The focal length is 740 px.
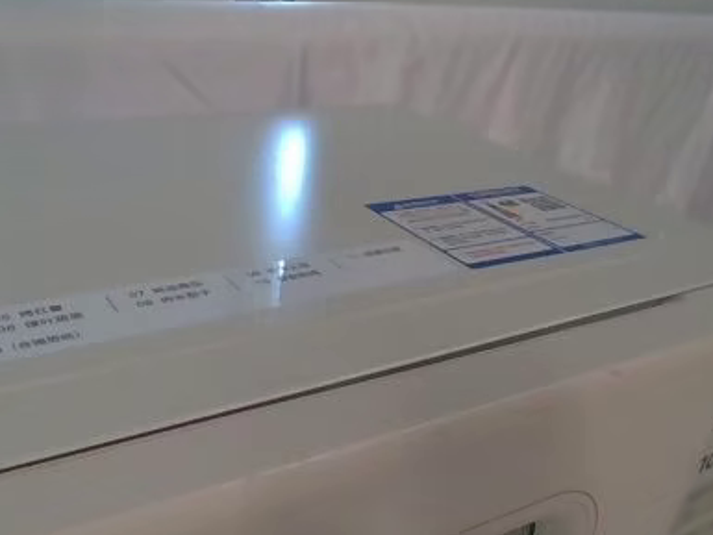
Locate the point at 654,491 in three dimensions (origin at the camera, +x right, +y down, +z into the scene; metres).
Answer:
(0.102, 0.077, 0.256)

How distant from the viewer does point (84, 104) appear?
442 mm

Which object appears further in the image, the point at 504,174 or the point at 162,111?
the point at 162,111

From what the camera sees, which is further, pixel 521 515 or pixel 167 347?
pixel 521 515

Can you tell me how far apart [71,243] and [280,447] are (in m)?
0.118

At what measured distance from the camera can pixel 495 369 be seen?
196mm

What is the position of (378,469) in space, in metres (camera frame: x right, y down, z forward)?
(0.005, 0.048, 0.171)

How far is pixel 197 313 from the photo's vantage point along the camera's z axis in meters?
0.204

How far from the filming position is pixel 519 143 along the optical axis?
0.674m

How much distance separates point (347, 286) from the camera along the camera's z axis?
0.230 meters

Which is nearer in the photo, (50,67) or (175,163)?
(175,163)

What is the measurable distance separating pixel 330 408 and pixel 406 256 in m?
0.093

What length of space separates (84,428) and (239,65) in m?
0.375

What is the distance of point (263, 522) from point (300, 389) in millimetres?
34

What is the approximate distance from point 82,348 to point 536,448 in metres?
0.122

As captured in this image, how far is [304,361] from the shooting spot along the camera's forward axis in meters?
0.187

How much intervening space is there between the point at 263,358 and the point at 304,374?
0.012 meters

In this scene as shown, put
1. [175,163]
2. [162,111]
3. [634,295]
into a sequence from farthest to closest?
1. [162,111]
2. [175,163]
3. [634,295]

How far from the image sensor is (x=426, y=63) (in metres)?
0.582

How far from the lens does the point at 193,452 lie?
0.522 ft

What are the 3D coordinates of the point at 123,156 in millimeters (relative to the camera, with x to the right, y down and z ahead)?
(-108, -51, 336)

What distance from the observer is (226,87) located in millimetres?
493

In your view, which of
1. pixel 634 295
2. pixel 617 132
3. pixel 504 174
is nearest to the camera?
pixel 634 295
